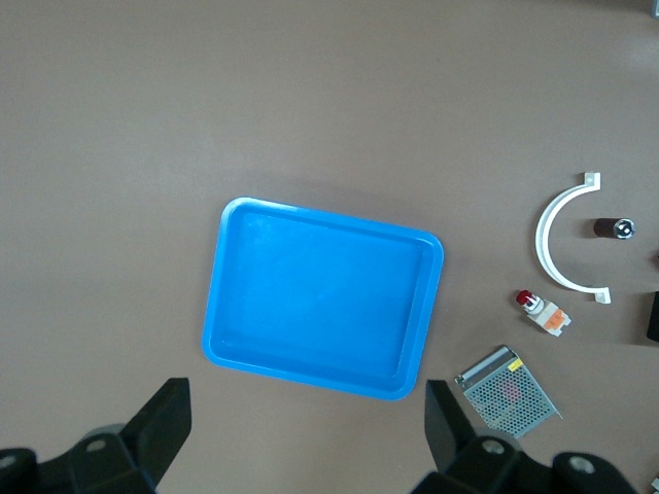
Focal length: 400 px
does the blue tray near (321, 301) exceed 40 centimetres in distance from the camera -> Yes
does the point at (236, 446) exceed 52 centimetres in distance from the camera -> Yes
does the point at (430, 419) exceed 20 centimetres in distance from the camera -> No
